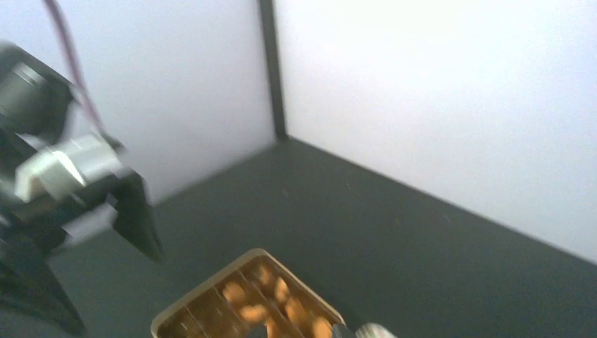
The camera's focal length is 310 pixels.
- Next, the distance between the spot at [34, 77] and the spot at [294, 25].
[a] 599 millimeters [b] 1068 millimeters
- [a] 599 millimeters
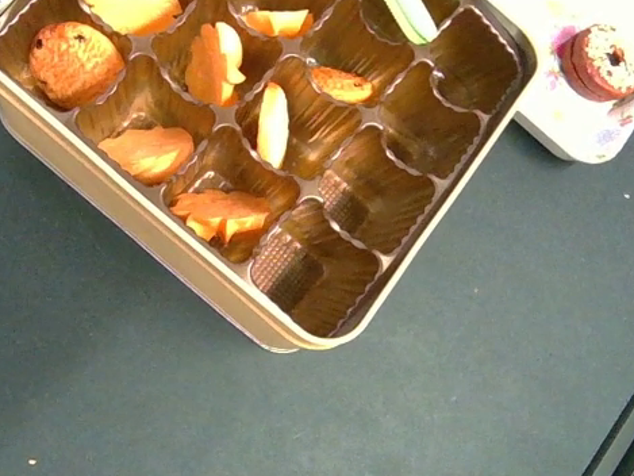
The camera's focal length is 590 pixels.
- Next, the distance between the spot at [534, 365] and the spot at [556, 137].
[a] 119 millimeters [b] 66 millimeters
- [a] 119 millimeters
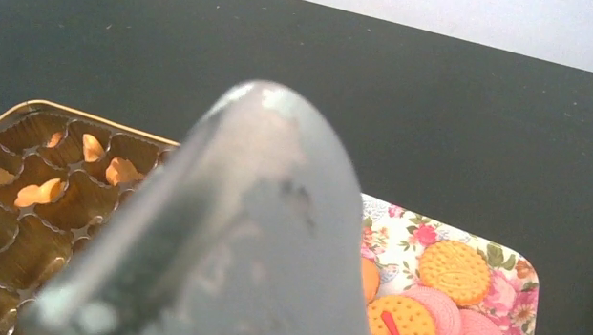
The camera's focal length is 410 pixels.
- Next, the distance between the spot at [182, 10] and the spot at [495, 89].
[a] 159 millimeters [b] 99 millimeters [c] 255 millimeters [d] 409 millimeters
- [d] 409 millimeters
